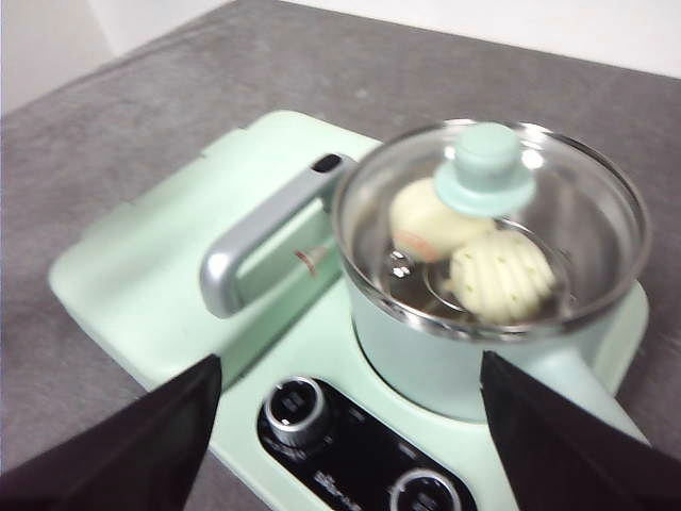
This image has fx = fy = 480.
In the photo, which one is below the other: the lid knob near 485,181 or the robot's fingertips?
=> The robot's fingertips appear below the lid knob near 485,181 in the photo.
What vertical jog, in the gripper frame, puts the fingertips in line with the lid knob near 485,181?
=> The TCP, moving up or down in the gripper frame to center on the lid knob near 485,181, needs to go 0.9in up.
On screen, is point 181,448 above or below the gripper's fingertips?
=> In the shot, point 181,448 is below the gripper's fingertips.
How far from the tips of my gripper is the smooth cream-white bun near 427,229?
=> The smooth cream-white bun near 427,229 sits 6.9in from the gripper's fingertips.
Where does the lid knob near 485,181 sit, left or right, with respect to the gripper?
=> Horizontally, the lid knob near 485,181 is offset from the gripper to the right.
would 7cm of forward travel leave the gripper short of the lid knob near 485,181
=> Yes
